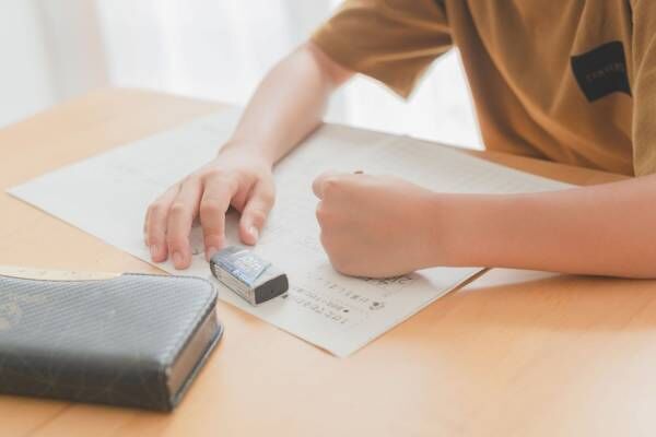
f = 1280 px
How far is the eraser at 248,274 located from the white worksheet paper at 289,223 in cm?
Estimated: 9.6 centimeters.
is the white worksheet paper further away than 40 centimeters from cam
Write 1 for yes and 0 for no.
1
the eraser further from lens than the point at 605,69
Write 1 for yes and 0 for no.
0
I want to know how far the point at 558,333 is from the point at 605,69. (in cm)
Just about 28.5 centimeters.
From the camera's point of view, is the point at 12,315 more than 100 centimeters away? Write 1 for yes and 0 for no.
0
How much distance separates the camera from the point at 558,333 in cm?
Approximately 73.6 centimeters.
